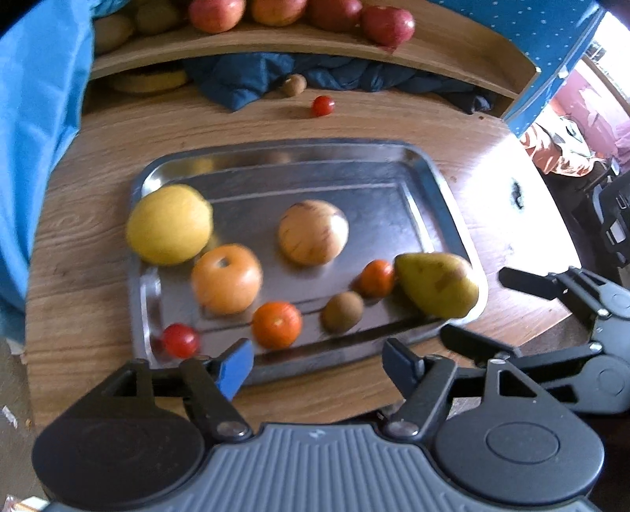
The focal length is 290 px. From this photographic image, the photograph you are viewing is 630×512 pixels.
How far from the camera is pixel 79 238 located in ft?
0.645

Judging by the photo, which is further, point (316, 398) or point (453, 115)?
point (453, 115)

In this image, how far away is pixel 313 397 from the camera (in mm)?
200

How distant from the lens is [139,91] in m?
0.253

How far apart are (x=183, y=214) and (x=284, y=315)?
0.096 m

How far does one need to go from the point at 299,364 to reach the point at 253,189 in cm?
15.5

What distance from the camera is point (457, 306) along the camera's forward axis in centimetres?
20.5

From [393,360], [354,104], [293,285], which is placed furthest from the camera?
[354,104]

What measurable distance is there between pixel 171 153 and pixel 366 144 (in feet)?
0.657

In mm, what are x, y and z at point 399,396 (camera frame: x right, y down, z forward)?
(66, 101, 213)

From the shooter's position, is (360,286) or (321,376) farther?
(360,286)

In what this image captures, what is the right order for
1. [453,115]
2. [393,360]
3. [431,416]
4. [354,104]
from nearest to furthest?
1. [431,416]
2. [393,360]
3. [354,104]
4. [453,115]

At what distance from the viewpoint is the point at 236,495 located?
0.129 feet

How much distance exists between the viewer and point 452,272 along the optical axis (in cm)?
20.1

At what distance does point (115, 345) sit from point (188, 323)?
65mm

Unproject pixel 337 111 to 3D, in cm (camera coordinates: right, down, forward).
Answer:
(2.4, -19.2, 31.3)

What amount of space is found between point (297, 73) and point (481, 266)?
1.015 ft

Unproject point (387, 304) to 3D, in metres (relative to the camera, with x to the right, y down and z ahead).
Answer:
(0.058, 0.027, 0.236)

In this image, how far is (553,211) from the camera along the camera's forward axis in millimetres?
352

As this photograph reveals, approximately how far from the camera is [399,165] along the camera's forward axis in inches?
11.70

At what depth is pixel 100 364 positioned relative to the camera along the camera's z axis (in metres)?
0.169

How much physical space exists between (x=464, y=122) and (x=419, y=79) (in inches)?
3.90

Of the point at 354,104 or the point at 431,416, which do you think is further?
the point at 354,104
